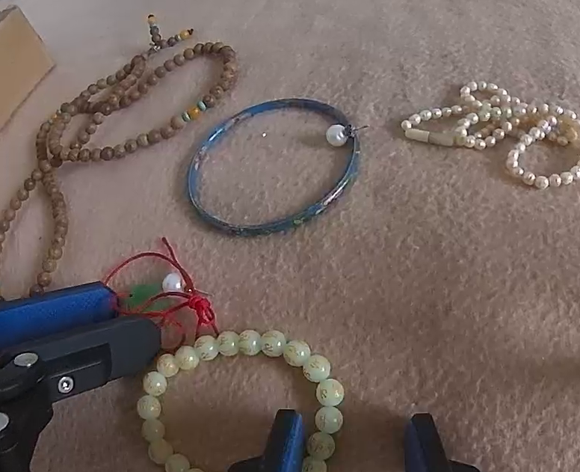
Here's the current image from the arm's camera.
How far does the point at x=28, y=230 lie from the point of view of this shot in centimeters? Leave out the unit.
20.9
How far apart are the point at x=254, y=306 and the point at x=28, y=230 in real space, point to point in centimeters? Leave out the unit.
14.1
Compared with the point at x=378, y=242, is the point at x=389, y=40 closer to the camera?
no
From where this photo was taken, how far away is the point at x=254, y=306 in centimeters? Leave out the unit.
14.7
Give an estimate of the distance between the point at x=283, y=231 and the point at x=378, y=242. I need it in centimeters. Leave out the unit.
3.4
Is the point at x=258, y=399 nearer to the point the photo was taken from than the point at x=283, y=231?
yes
How far off is the point at x=108, y=339 from whoever took this picture in centimeters? Leave out the unit.
13.0
